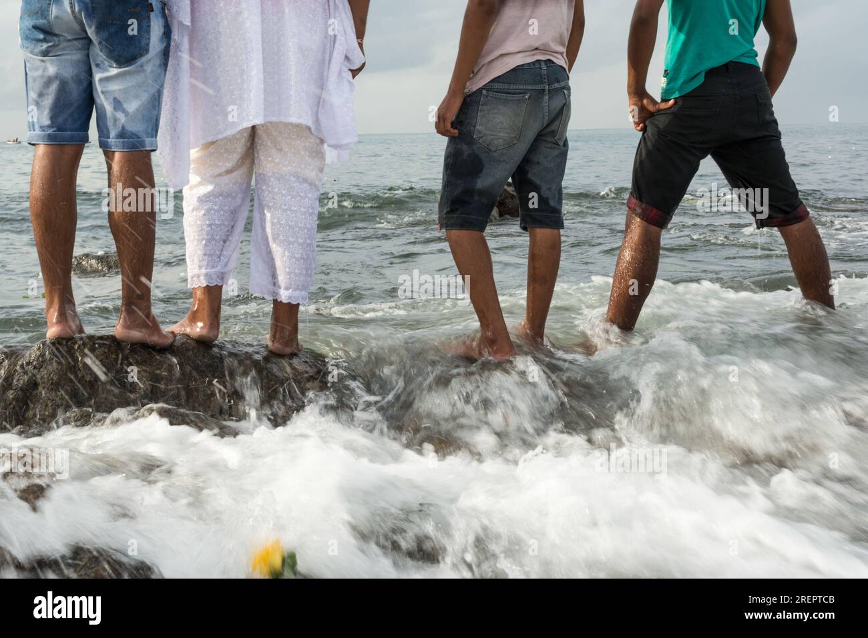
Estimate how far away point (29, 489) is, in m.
2.168
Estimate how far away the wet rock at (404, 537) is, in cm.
221.3
